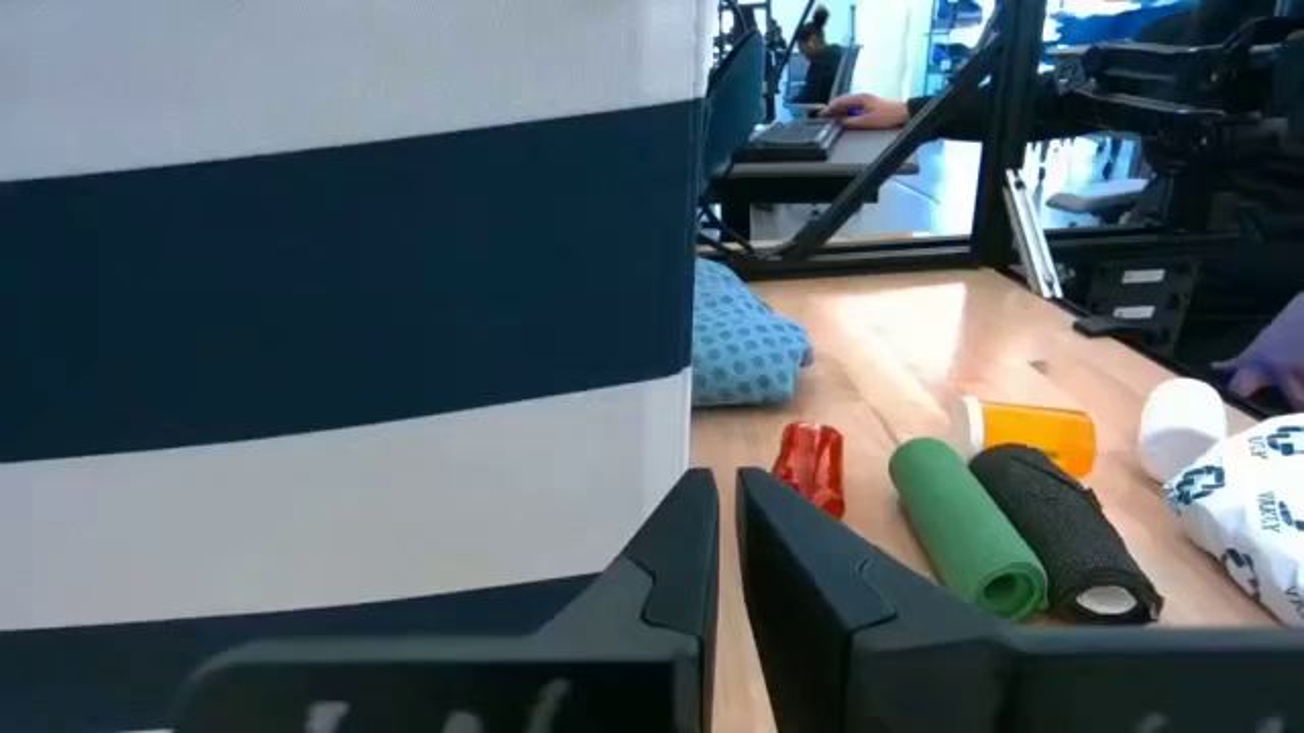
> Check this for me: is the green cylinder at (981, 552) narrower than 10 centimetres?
Yes.
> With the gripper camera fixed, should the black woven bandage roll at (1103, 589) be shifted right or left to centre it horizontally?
left
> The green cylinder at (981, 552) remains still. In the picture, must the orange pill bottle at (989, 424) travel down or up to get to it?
down
